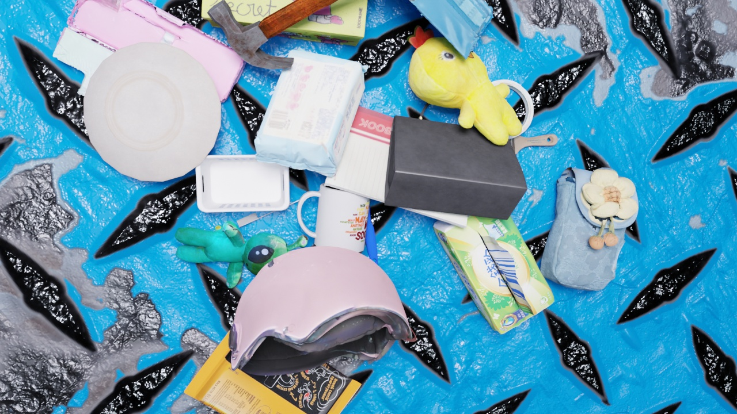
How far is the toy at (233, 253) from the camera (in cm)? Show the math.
Edge pixels: (178, 228), (290, 250)
Real span ≈ 16.7 cm
Apparent span = √((290 − 178)² + (250 − 228)²) = 114 px
Focal length ≈ 530 px
Depth = focal length × real span ÷ apparent span = 530 × 16.7 ÷ 114 = 77.6 cm
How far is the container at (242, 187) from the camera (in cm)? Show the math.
Edge pixels: (196, 184), (289, 182)
Real span ≈ 13.6 cm
Apparent span = √((289 − 196)² + (184 − 182)²) = 93 px
Depth = focal length × real span ÷ apparent span = 530 × 13.6 ÷ 93 = 77.5 cm
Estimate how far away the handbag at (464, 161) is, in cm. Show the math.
Edge pixels: (387, 163), (525, 179)
Real span ≈ 20.0 cm
Apparent span = √((525 − 387)² + (179 − 163)²) = 139 px
Depth = focal length × real span ÷ apparent span = 530 × 20.0 ÷ 139 = 76.3 cm
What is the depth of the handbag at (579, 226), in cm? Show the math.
Edge pixels: (590, 171), (567, 287)
Real span ≈ 18.3 cm
Apparent span = √((590 − 567)² + (287 − 171)²) = 118 px
Depth = focal length × real span ÷ apparent span = 530 × 18.3 ÷ 118 = 82.2 cm
